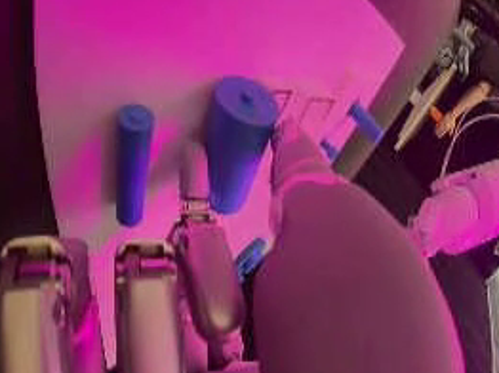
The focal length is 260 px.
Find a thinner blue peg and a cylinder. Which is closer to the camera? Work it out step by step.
Thinner blue peg: pixel (134, 158), depth ≈ 9.4 cm
Cylinder: pixel (239, 139), depth ≈ 12.0 cm
Compare the depths: 9.4 < 12.0
Answer: thinner blue peg
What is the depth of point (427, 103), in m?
1.340
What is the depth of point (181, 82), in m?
0.107
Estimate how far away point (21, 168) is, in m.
0.076
